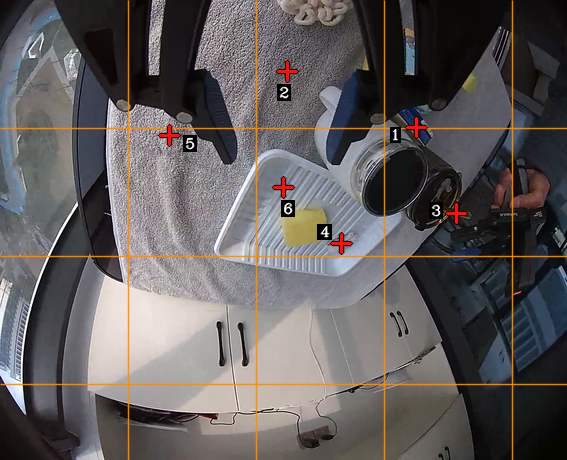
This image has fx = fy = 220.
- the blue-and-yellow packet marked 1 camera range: 20 cm
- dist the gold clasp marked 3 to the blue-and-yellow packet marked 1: 11 cm
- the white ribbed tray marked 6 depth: 29 cm
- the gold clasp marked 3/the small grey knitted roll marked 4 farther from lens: the small grey knitted roll
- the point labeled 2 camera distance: 19 cm
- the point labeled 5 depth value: 21 cm
